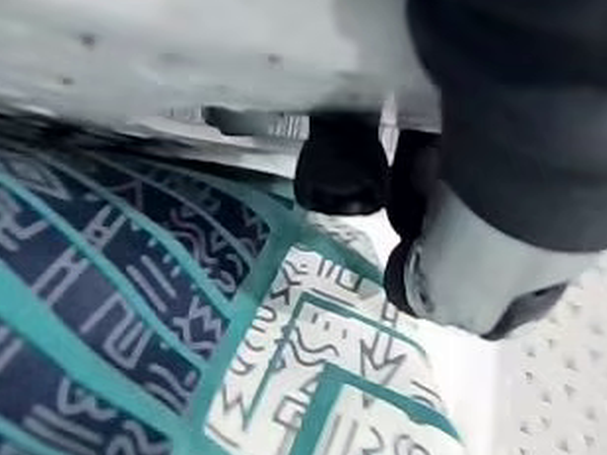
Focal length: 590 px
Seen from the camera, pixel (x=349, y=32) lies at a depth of 66 mm.
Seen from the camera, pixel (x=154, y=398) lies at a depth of 108 mm.
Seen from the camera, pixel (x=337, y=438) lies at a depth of 116 mm.
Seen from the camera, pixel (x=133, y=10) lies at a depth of 62 mm.
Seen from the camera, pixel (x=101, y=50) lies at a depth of 74 mm.
